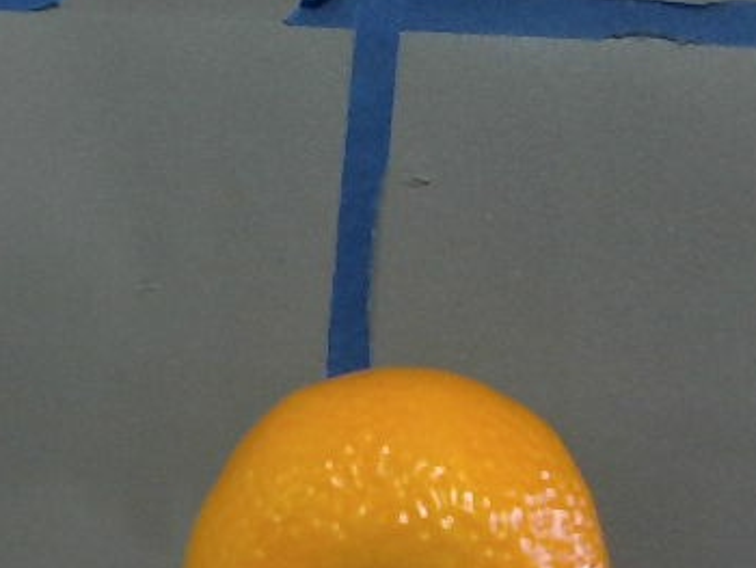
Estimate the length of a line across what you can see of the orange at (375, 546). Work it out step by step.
True span ≈ 6.9 cm
Endpoints: (191, 546), (603, 546)
Span in the image = 603 − 191 = 412 px
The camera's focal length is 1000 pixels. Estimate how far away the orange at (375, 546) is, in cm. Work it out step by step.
Distance = focal length × true span / span in the image = 1000 × 6.9 / 412 = 16.7 cm
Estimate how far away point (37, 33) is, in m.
0.23
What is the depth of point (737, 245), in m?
0.21
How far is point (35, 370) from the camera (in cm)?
22.0
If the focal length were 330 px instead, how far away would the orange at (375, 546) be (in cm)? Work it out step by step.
Distance = focal length × true span / span in the image = 330 × 6.9 / 412 = 5.5 cm
